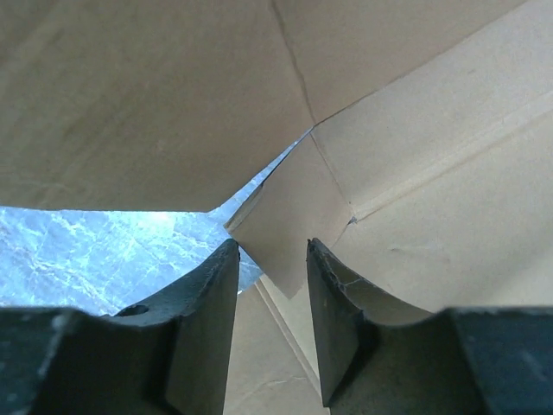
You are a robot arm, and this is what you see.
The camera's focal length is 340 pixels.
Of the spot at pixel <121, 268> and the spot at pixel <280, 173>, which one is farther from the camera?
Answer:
I'd go with the spot at pixel <121, 268>.
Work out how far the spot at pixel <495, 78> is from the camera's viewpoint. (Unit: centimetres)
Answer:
I'd estimate 16.8 cm.
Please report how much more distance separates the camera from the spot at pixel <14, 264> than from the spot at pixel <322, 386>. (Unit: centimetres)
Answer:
About 8.1 cm further away.
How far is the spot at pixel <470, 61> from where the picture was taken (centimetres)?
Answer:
Roughly 16.7 cm.
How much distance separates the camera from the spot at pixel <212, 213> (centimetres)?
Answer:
Estimated at 18.8 cm.
